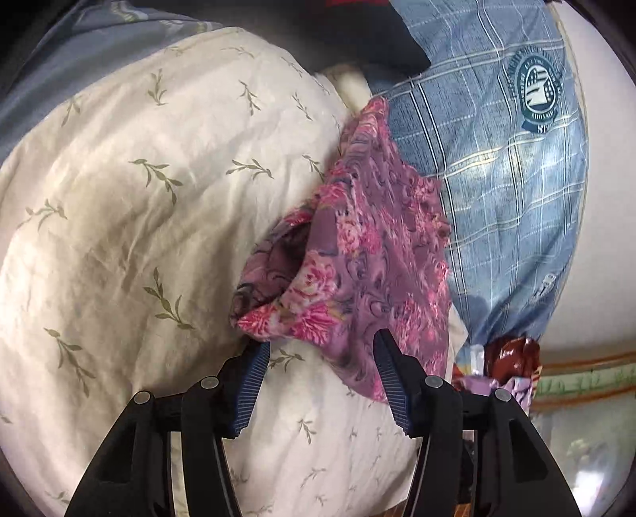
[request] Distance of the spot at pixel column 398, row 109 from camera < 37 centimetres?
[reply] Yes
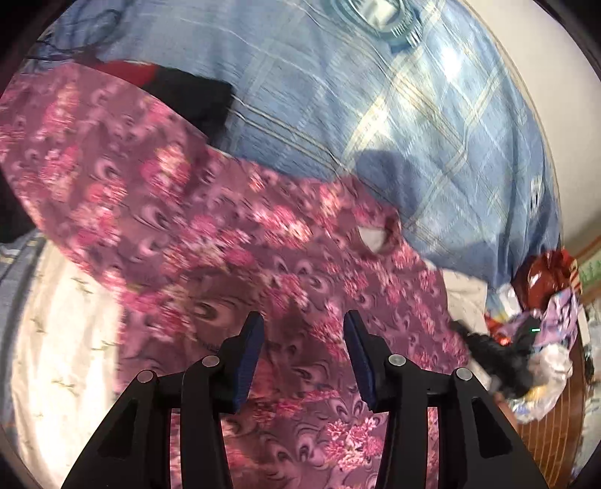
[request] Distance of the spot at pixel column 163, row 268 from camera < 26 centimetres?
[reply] Yes
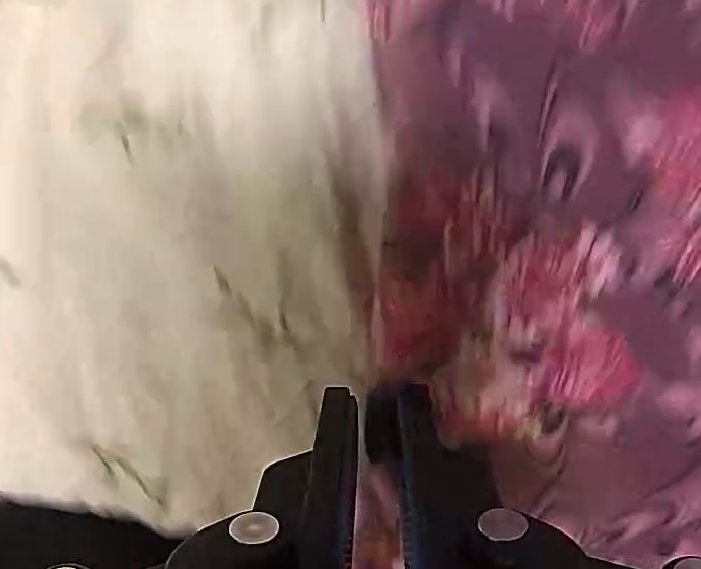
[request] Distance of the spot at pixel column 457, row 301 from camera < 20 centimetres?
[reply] Yes
